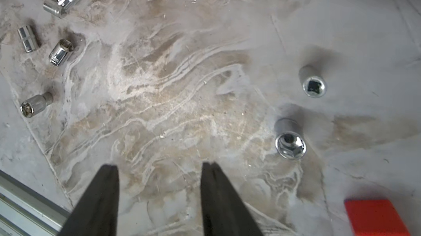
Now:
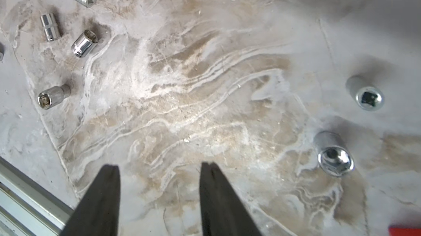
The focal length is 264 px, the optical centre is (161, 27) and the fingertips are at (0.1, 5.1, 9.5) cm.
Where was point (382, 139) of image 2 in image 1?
[333, 121]
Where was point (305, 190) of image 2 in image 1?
[270, 173]
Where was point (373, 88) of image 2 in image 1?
[317, 77]
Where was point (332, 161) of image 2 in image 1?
[289, 145]
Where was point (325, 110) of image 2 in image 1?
[282, 99]
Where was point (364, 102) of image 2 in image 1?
[310, 90]
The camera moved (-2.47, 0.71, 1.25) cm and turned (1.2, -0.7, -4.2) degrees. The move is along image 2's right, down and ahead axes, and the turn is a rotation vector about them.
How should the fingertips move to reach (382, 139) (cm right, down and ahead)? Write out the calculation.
Same point in image 1: (333, 121)
Lens distortion: small
With the camera's turn undone = (333, 121) rotated by (-1.2, 0.7, 4.2) degrees = (331, 141)
Disparity in x = 331 - 382 = -51 px
Pixels from centre = 331 - 161 = 170 px
Depth = (focal length * move right - pixels from centre * move ahead) / disparity = (264 * (-2.47) - 170 * 1.25) / (-51) = (-652.08 - 212.5) / (-51) = -864.58 / (-51) = 17.0 cm
Right of the camera: about 14.3 cm
Down from the camera: about 6.7 cm
From the fingertips = (right, down, depth) - fingertips = (14.3, 6.7, 17.0) - (0.1, 5.1, 9.5) = (14.2, 1.6, 7.5) cm
If I closed now, would that point be between the fingertips? no
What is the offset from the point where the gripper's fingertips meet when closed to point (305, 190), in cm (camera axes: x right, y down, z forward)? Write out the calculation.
Same point in image 1: (270, 173)
Lens distortion: small
With the camera's turn undone = (270, 173) rotated by (-1.2, 0.7, 4.2) degrees = (264, 189)
Disparity in x = 264 - 305 = -41 px
Pixels from centre = 264 - 161 = 103 px
Depth = (focal length * move right - pixels from centre * move ahead) / disparity = (264 * (-2.47) - 103 * 1.25) / (-41) = (-652.08 - 128.75) / (-41) = -780.83 / (-41) = 19.0 cm
Right of the camera: about 10.4 cm
Down from the camera: about 11.0 cm
From the fingertips = (right, down, depth) - fingertips = (10.4, 11.0, 19.0) - (0.1, 5.1, 9.5) = (10.3, 5.9, 9.5) cm
If I closed now, would that point be between the fingertips? no
